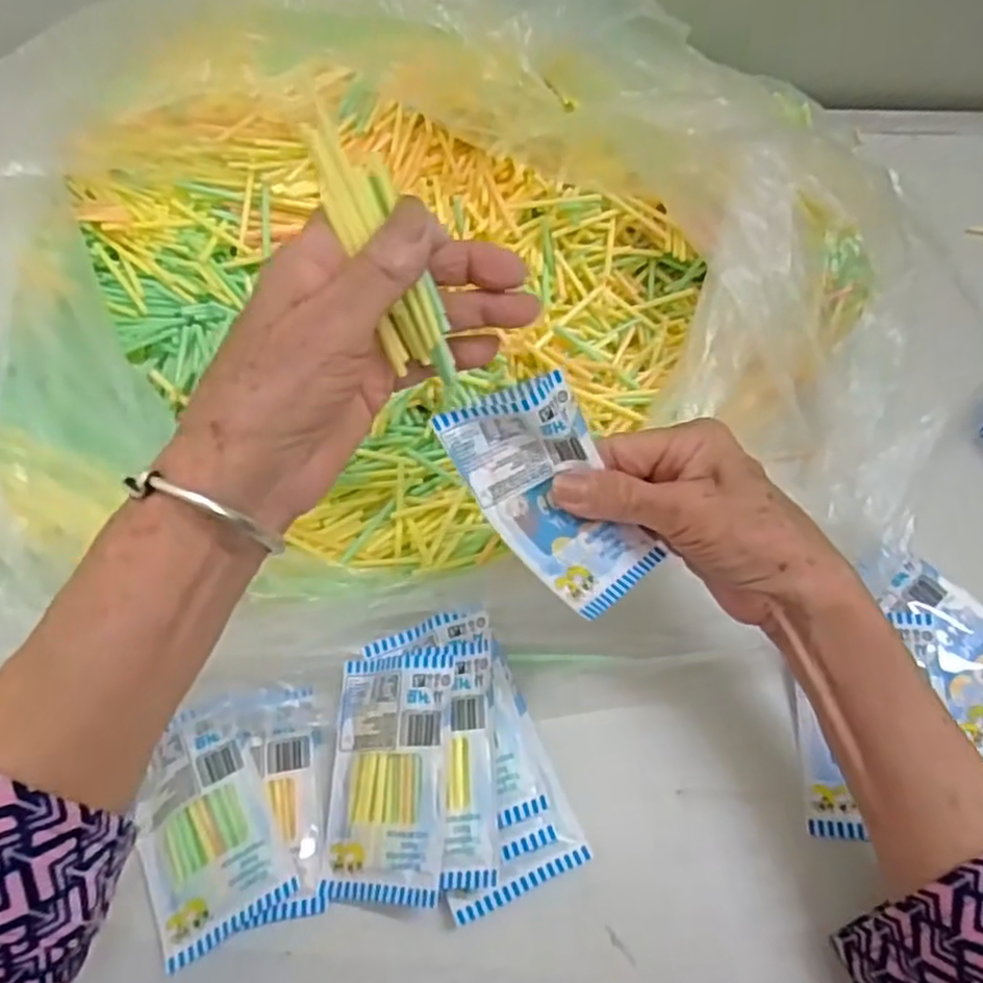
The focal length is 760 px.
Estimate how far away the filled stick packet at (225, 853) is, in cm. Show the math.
Endpoints: (181, 713), (233, 931)
Actual span ≈ 10.5 cm
Apparent span = sqrt((233 - 181)^2 + (931 - 713)^2) = 224 px
Distance = focal length * actual span / apparent span = 760 * 10.5 / 224 = 35.6 cm
